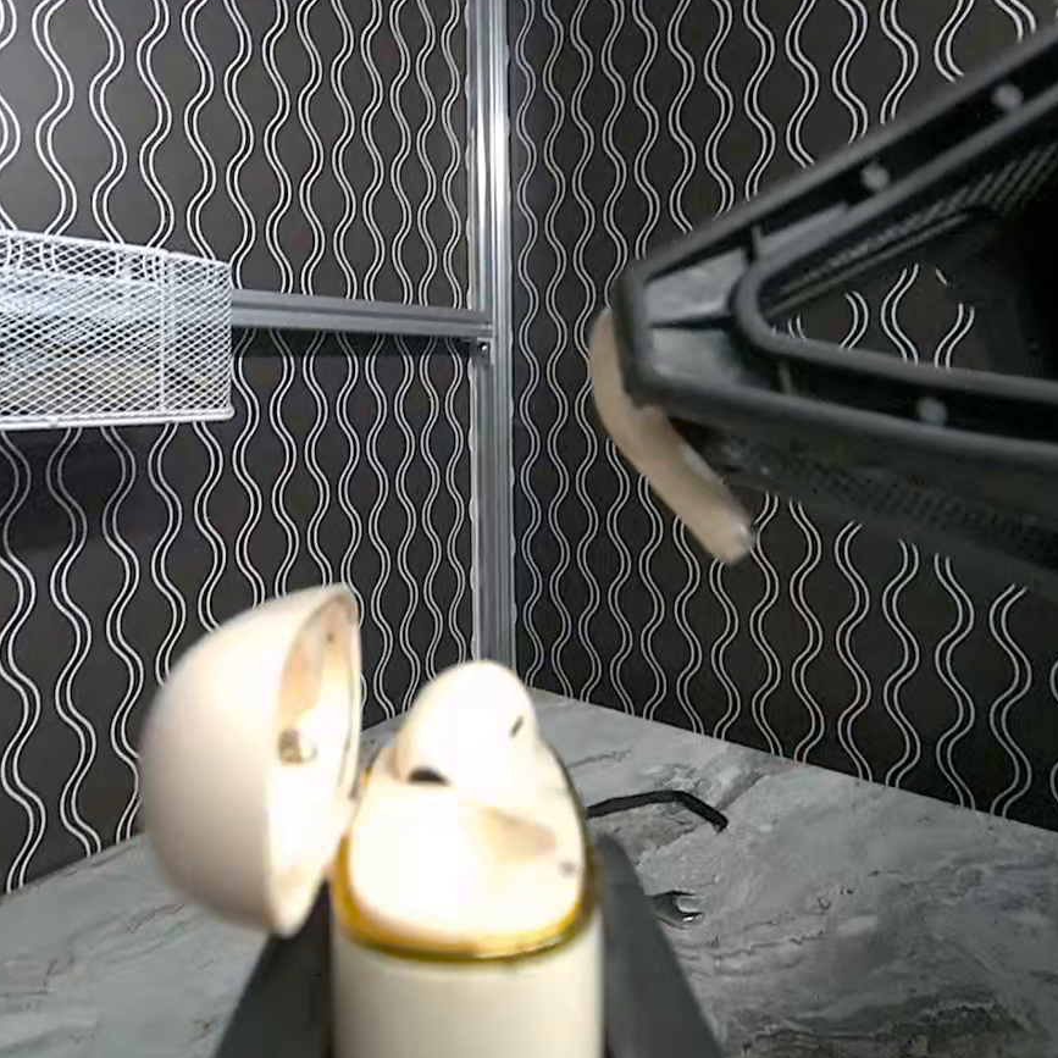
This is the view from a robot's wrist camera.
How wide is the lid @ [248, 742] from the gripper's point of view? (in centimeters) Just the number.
2.1
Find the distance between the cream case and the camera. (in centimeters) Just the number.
6.8
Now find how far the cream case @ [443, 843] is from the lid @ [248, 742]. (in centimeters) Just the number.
1.8
